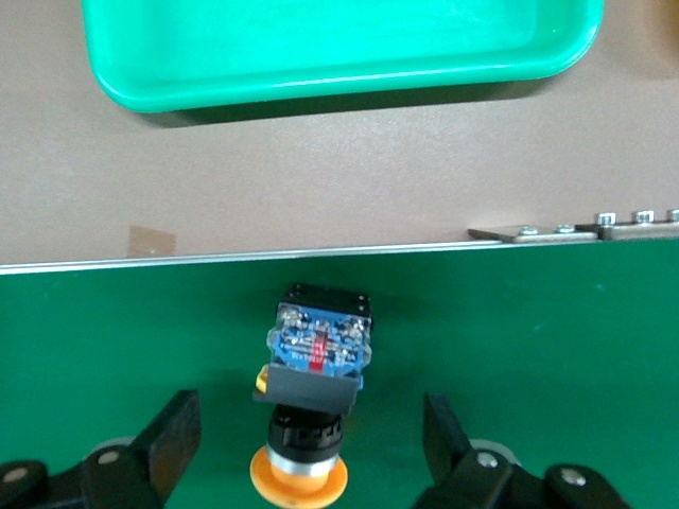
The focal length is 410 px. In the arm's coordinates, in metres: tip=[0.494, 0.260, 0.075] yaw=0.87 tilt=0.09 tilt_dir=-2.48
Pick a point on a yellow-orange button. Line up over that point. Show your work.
Yellow-orange button: at (301, 489)
Spot straight below the gripper: (315, 405)
Gap right in the picture ≈ -0.003 m
Gap up in the picture ≈ -0.022 m
Picture right, in the arm's axes = (cos(yaw), sin(yaw)) = (cos(0.87), sin(0.87)) = (0.645, 0.764)
Picture up, in the arm's axes = (-sin(yaw), cos(yaw)) = (-0.764, 0.645)
Move = gap right × picture right + gap up × picture up = -0.003 × (0.645, 0.764) + (-0.022) × (-0.764, 0.645) = (0.015, -0.016) m
New position = tip + move = (0.494, 0.260) + (0.015, -0.016) = (0.509, 0.244) m
Distance to move = √(0.015² + (-0.016)²) = 0.022 m
Lined up already (within 0.02 m)? 0.022 ≥ 0.02, so no
